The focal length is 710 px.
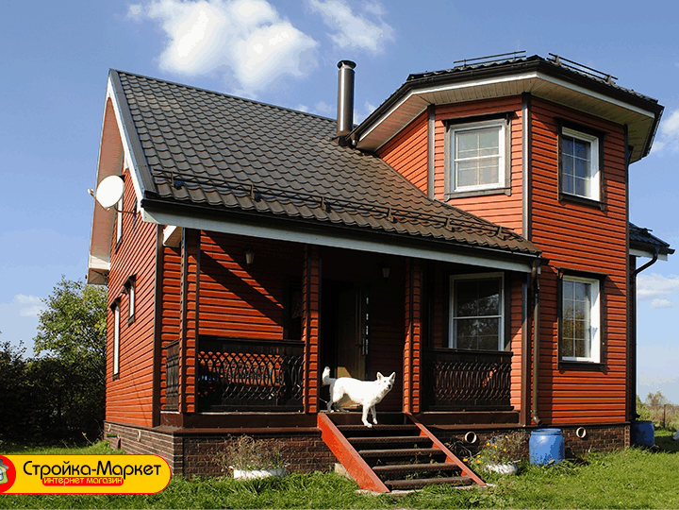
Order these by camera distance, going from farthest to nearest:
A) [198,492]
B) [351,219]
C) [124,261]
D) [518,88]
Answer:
1. [124,261]
2. [518,88]
3. [351,219]
4. [198,492]

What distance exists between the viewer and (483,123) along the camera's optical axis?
1256cm

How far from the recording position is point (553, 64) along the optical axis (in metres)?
11.7

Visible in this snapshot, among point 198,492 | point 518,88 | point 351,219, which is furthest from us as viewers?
point 518,88

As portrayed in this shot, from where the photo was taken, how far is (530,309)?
37.9 feet

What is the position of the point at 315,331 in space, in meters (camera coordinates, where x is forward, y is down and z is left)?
(9.65, 1.04, 0.32)

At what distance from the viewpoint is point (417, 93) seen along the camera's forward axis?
12504mm

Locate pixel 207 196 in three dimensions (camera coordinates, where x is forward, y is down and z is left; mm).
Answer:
(9031, -732, 1659)

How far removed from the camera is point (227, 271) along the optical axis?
11.0 meters

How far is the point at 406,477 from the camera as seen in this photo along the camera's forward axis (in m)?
8.68

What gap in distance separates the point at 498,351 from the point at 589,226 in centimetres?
310

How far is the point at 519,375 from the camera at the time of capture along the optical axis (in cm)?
1137

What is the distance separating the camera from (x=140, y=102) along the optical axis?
13.1m

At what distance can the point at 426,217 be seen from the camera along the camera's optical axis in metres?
10.9

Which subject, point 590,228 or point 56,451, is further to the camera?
point 56,451

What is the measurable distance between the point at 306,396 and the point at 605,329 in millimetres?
5922

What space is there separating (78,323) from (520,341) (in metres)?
19.6

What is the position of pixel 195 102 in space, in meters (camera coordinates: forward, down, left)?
(14.39, -3.06, 2.89)

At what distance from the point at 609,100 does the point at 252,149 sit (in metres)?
6.28

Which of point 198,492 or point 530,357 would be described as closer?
point 198,492

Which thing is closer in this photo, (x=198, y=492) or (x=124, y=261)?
(x=198, y=492)

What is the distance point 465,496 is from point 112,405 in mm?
10678

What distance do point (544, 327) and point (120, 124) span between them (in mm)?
7955
